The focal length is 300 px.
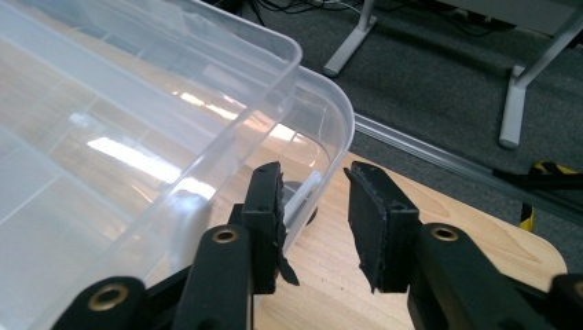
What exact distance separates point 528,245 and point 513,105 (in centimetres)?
123.2

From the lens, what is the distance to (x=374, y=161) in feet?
3.684

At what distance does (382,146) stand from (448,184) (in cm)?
27.2

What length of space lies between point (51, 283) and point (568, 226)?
1.392 metres

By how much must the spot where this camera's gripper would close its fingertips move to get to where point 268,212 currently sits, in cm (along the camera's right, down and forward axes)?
(-1.4, 0.5, -3.8)

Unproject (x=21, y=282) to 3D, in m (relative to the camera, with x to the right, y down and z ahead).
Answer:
(-0.208, 0.091, 0.230)

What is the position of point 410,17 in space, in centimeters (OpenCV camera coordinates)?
(63.4, -78.5, 157.7)

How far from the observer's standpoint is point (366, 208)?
0.084 m

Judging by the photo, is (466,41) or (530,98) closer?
(530,98)

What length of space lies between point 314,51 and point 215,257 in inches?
56.62

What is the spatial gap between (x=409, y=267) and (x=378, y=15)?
1.752 m

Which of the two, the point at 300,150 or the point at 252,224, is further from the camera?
the point at 300,150

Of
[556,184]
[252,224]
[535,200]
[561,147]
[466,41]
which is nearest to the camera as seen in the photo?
[252,224]

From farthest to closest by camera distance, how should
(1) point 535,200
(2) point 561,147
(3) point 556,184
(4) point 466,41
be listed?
(4) point 466,41 → (2) point 561,147 → (1) point 535,200 → (3) point 556,184

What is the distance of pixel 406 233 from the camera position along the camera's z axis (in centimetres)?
7.3

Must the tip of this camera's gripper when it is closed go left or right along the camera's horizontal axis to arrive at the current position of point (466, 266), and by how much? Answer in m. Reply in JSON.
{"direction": "right", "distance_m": 0.026}

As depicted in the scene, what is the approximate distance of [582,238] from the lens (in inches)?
39.45

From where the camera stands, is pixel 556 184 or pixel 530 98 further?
pixel 530 98

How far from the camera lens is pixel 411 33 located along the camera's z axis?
1.505 m

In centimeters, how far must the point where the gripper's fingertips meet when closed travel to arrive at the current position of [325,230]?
17.2

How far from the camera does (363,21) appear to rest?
1403 mm

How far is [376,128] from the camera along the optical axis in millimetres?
1184

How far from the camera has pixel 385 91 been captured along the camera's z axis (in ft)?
4.231

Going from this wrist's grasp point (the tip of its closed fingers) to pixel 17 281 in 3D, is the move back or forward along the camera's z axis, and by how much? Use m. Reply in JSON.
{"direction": "forward", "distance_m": 0.118}

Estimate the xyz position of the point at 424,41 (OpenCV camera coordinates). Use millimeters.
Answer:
(662, -612, 1476)

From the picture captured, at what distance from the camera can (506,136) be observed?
1148 mm

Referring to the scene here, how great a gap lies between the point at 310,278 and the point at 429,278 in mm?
203
